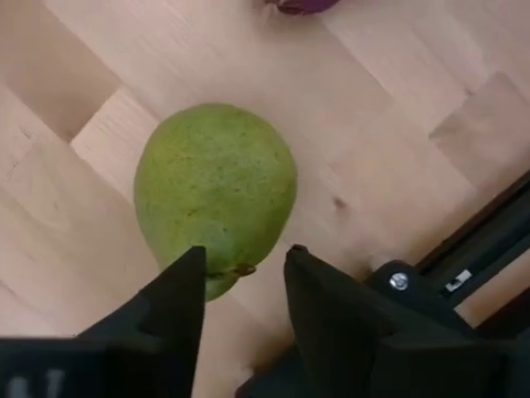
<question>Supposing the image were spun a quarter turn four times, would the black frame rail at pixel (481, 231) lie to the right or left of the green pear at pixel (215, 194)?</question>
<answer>right</answer>
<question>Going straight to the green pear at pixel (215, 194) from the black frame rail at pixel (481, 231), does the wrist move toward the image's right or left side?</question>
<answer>left</answer>
